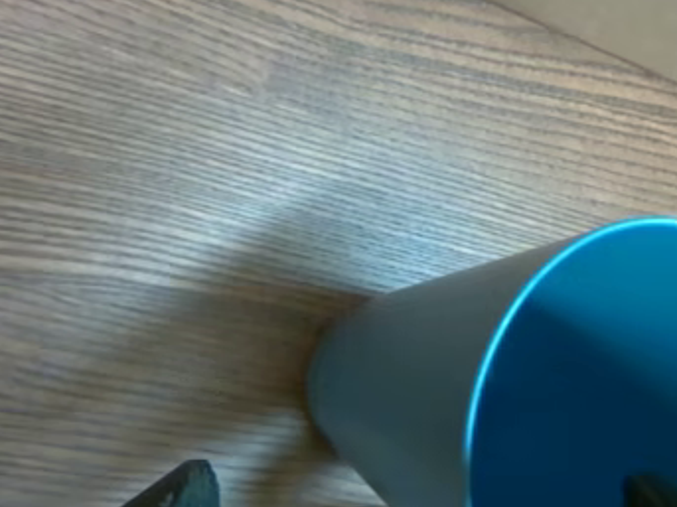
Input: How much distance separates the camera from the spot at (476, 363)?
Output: The spot at (476, 363) has a depth from the camera of 4.3 inches.
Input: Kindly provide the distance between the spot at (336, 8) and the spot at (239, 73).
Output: Taking depth into account, the spot at (336, 8) and the spot at (239, 73) are 2.1 inches apart.
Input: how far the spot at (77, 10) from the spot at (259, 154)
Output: From the spot at (77, 10) to the spot at (259, 154) it is 3.3 inches.
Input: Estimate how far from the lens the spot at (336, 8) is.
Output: The camera is separated from the spot at (336, 8) by 11.2 inches.
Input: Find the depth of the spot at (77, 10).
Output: The camera's distance to the spot at (77, 10) comes out to 10.2 inches.
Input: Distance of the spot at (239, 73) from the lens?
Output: Looking through the camera, the spot at (239, 73) is about 10.7 inches away.
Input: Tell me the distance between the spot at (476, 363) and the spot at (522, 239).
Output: The actual distance between the spot at (476, 363) and the spot at (522, 239) is close to 7.9 inches.
